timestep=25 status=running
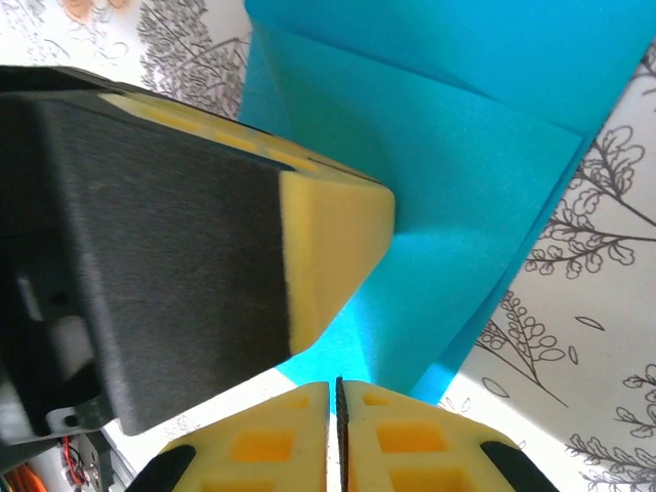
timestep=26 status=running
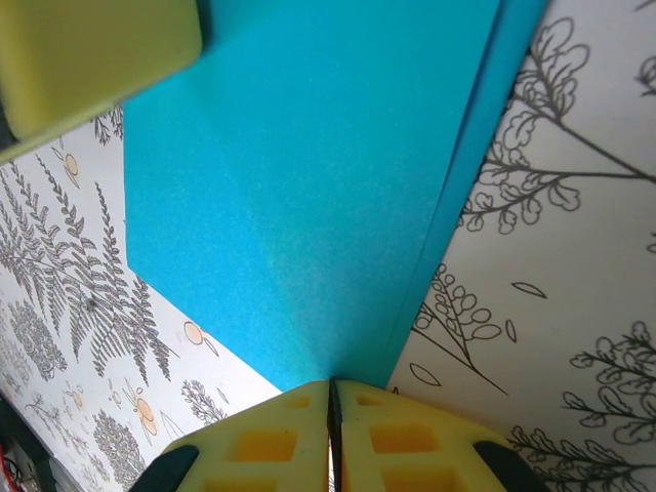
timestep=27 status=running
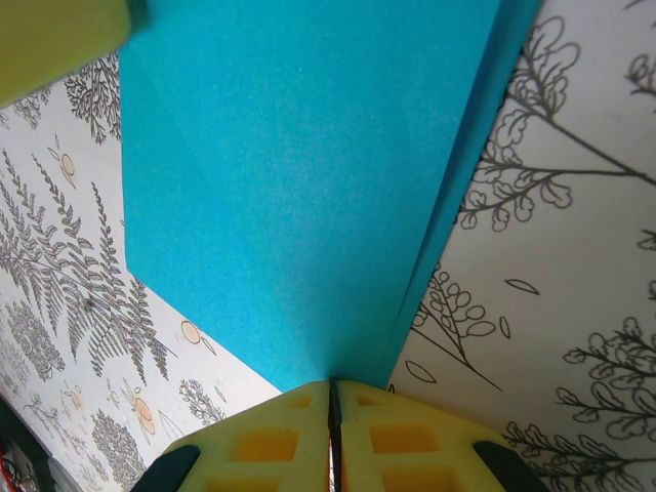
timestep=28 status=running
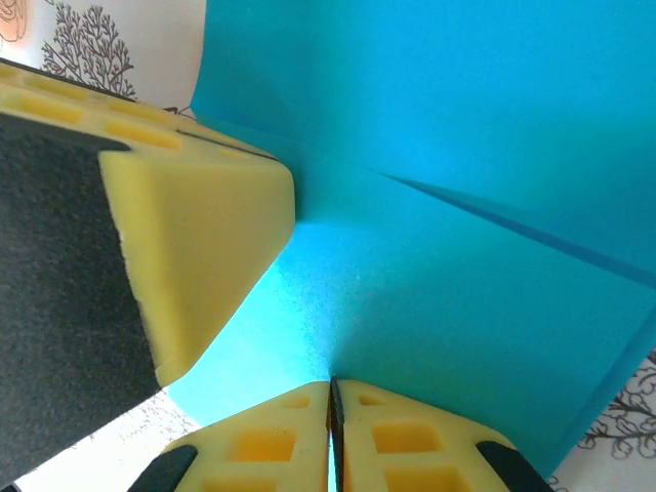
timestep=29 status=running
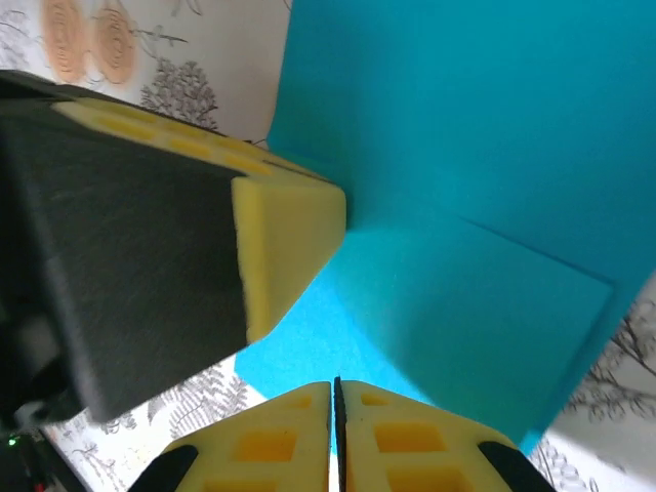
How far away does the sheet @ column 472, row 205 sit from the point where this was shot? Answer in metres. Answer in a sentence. As far as I can tell, the sheet @ column 472, row 205 is 0.087 m from the camera.
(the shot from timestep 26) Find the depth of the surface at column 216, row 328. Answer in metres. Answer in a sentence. The surface at column 216, row 328 sits 0.113 m from the camera.
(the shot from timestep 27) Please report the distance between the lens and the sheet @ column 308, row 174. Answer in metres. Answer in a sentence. The distance from the camera to the sheet @ column 308, row 174 is 0.077 m.
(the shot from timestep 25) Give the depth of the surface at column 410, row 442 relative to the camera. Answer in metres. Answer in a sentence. The camera is separated from the surface at column 410, row 442 by 0.071 m.
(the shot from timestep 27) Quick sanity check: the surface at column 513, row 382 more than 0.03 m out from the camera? yep
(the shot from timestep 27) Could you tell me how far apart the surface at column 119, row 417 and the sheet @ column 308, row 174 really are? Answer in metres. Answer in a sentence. Taking depth into account, the surface at column 119, row 417 and the sheet @ column 308, row 174 are 0.170 m apart.
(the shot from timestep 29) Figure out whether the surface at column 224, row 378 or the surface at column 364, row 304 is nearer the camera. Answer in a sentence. Out of the surface at column 364, row 304 and the surface at column 224, row 378, closest to the camera is the surface at column 364, row 304.
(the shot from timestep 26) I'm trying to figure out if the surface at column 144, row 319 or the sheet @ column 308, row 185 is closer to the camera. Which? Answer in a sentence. Looking at the surface at column 144, row 319 and the sheet @ column 308, row 185, what sits nearer the lens is the sheet @ column 308, row 185.
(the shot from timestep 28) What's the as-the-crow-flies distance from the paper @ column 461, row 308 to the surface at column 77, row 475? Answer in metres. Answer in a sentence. Going straight from the paper @ column 461, row 308 to the surface at column 77, row 475 covers 0.242 m.
